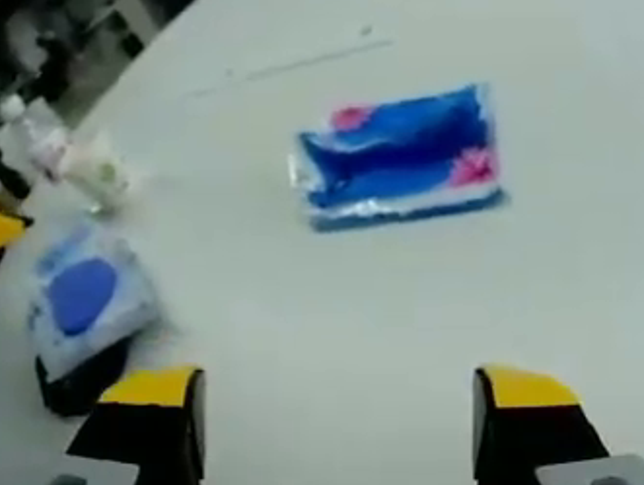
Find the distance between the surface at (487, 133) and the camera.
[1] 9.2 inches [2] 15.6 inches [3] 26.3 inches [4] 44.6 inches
1
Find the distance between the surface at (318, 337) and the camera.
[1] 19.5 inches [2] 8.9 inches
2
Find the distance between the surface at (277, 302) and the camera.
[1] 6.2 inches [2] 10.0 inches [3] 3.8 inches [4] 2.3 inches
2
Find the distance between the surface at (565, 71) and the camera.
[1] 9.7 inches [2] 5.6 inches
1
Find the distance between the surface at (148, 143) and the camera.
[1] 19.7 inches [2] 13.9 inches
1
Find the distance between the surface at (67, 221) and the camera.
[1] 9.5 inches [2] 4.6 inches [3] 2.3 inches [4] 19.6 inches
4
